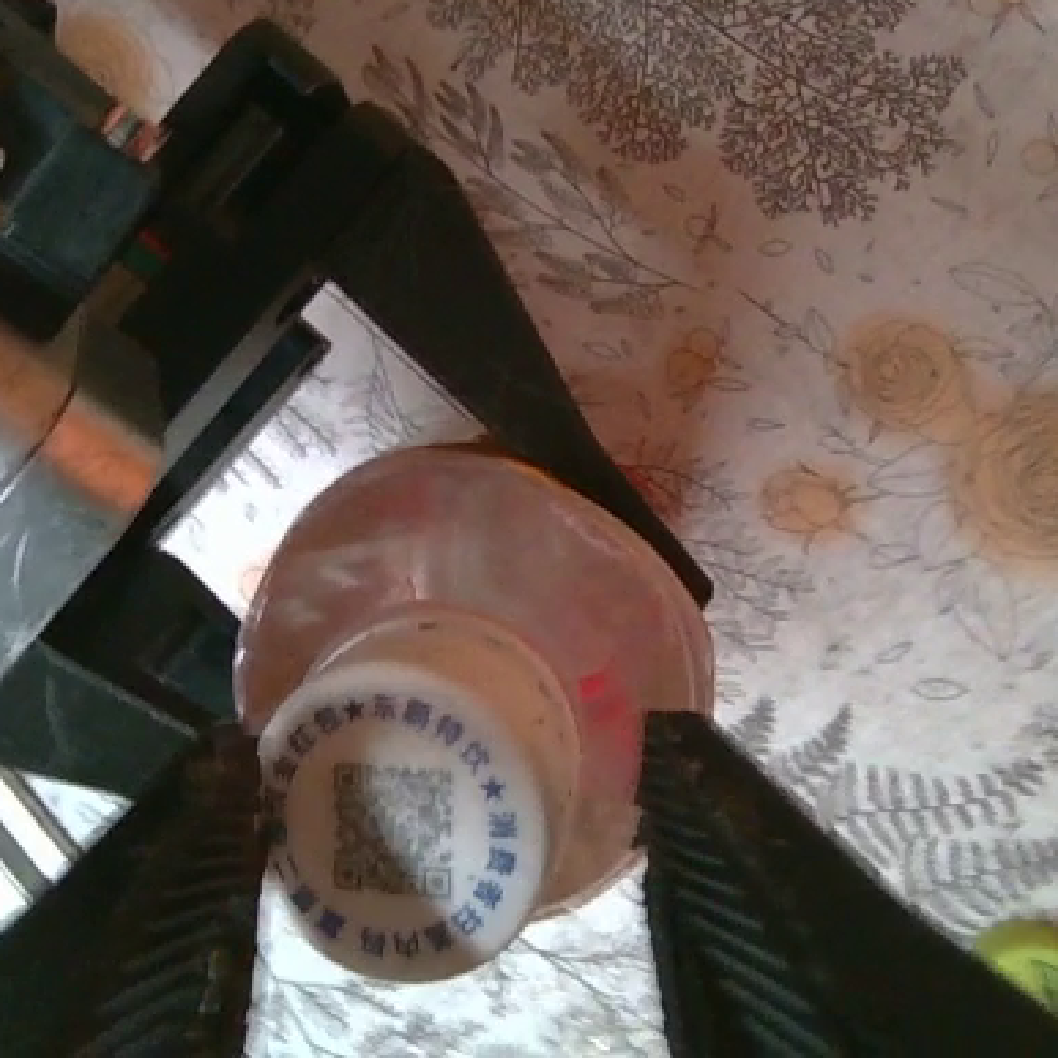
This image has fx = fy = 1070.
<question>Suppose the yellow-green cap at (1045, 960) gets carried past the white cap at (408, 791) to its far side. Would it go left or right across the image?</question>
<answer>Left.</answer>
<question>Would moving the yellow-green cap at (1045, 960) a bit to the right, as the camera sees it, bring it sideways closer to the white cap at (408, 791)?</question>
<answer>No.</answer>
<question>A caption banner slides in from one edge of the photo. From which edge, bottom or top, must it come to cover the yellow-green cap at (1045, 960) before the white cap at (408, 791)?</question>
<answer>Bottom.</answer>
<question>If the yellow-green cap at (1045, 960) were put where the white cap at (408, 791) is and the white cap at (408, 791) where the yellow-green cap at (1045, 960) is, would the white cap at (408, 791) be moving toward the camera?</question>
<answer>No.</answer>
